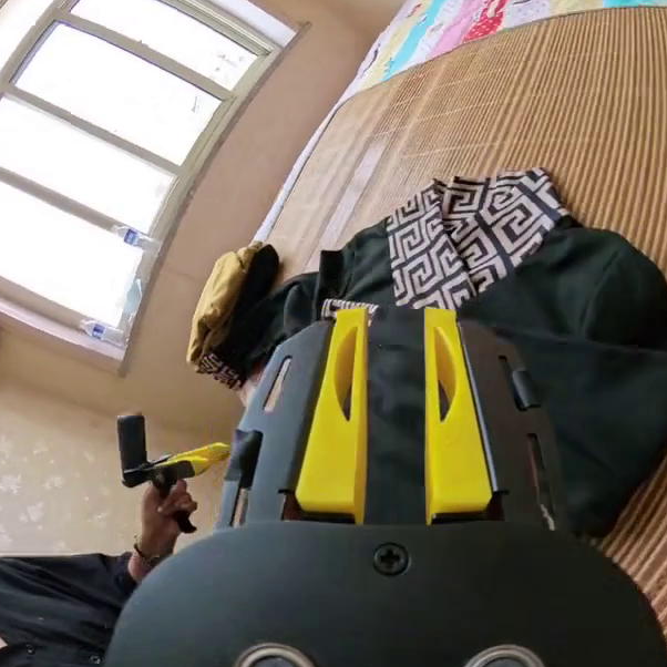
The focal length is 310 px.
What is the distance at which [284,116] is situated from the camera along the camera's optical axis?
137.8cm

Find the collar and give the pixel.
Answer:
(467,226)

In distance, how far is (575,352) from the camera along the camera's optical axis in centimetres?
19.1

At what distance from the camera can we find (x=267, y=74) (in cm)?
128.1

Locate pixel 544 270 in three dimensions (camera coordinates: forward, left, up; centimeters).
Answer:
(24.3, -19.6, 5.9)

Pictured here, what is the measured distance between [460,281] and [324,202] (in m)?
0.543

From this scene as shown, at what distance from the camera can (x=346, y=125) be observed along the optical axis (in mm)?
846

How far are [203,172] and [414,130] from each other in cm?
123.7

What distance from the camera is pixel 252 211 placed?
1498mm

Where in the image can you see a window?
(80, 110)

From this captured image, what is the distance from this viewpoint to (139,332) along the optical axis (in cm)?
150.4

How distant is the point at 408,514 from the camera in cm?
28.8

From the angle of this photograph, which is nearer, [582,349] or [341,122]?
[582,349]

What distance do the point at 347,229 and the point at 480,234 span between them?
33.6cm

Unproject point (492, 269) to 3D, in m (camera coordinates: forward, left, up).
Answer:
(0.292, -0.165, 0.067)

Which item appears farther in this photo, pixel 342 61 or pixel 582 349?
pixel 342 61

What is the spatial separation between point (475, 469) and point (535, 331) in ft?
0.698

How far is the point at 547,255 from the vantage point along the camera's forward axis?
0.790ft

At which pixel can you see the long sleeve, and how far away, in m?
(589,353), 0.182 m

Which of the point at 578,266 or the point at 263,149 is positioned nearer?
the point at 578,266
